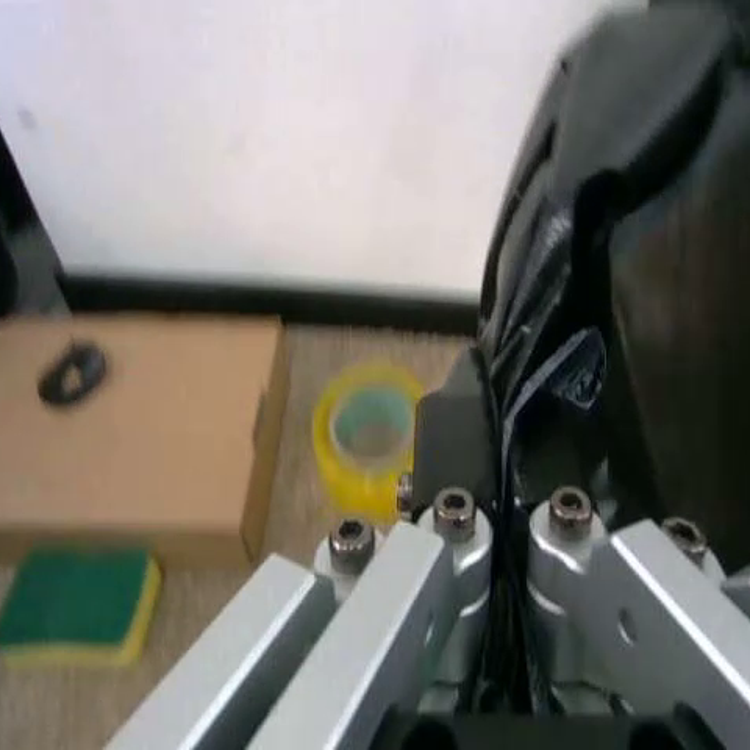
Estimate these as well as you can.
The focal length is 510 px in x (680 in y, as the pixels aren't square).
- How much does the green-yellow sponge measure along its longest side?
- 0.115 meters
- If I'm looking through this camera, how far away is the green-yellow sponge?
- 0.412 meters
